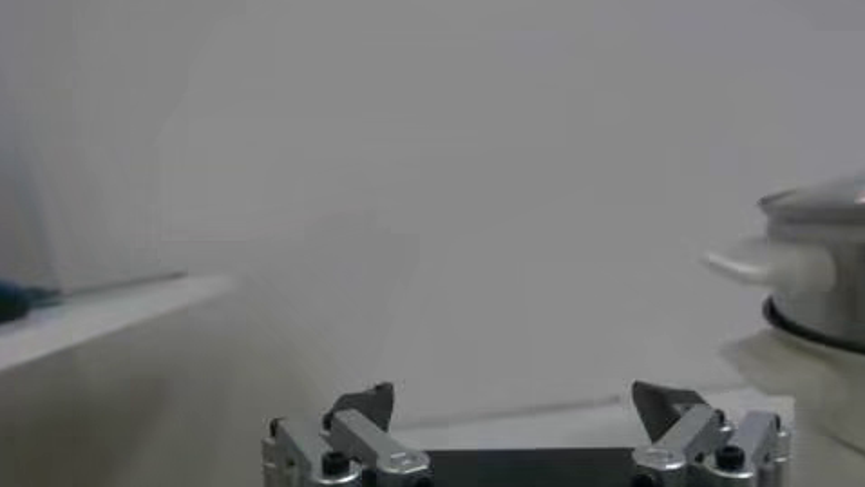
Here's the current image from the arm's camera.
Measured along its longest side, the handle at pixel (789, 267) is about 0.074 meters.
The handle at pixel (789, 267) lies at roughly 0.306 meters from the camera.
